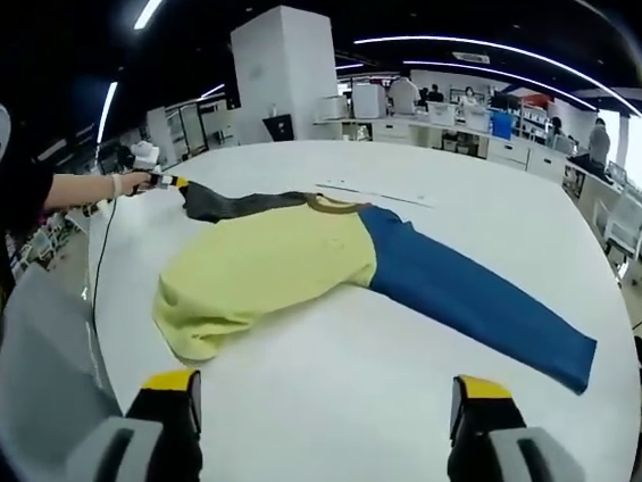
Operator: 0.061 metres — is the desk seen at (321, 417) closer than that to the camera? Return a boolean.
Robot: False
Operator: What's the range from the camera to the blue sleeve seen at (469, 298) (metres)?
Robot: About 0.229 metres
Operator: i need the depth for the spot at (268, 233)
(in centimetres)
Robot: About 39.7 centimetres
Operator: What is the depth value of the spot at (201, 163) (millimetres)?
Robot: About 1310 millimetres
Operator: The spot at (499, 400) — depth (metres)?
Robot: About 0.061 metres
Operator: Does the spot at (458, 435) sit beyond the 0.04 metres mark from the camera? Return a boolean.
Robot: True
